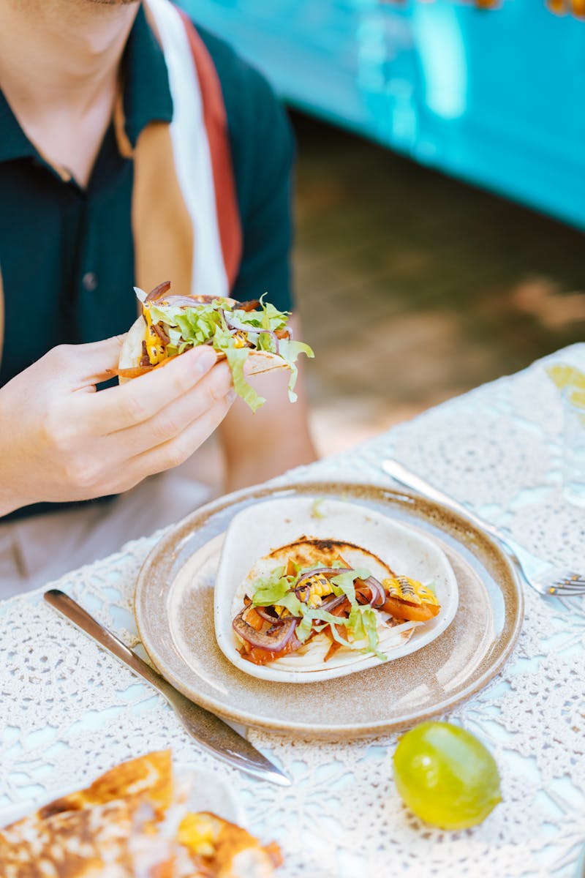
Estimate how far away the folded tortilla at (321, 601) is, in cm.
86.6
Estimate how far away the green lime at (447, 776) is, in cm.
66.1
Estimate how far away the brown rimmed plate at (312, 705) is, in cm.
81.5
